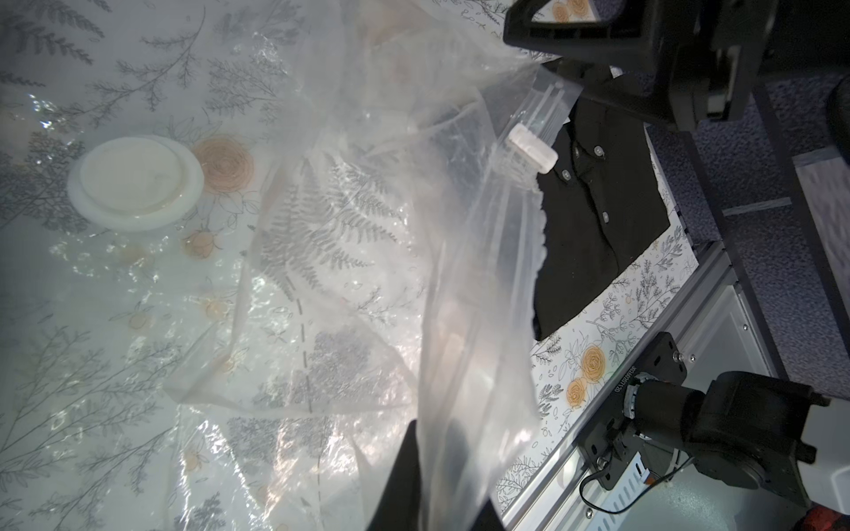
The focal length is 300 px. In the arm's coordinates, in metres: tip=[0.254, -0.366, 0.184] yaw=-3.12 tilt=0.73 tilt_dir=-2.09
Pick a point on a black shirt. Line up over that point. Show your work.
Black shirt: pixel (603, 205)
Going straight down, the gripper lands at: (346, 357)
Offset right in the image ≈ 0.285 m
Offset up in the image ≈ 0.147 m
Image right, in the arm's axes = (cos(yaw), sin(yaw)) = (cos(-3.12), sin(-3.12)) = (-1.000, -0.022)
Image up, in the arm's axes = (-sin(yaw), cos(yaw)) = (0.022, -1.000)
Move = offset right × image right + offset up × image up = 0.285 × (-1.000, -0.022) + 0.147 × (0.022, -1.000) = (-0.282, -0.153) m
Goal = tip + move = (0.254, -0.366) + (-0.282, -0.153) = (-0.028, -0.519) m
Length of the move = √((-0.282)² + (-0.153)²) = 0.321 m
Already lined up (within 0.02 m)? 0.321 ≥ 0.02, so no
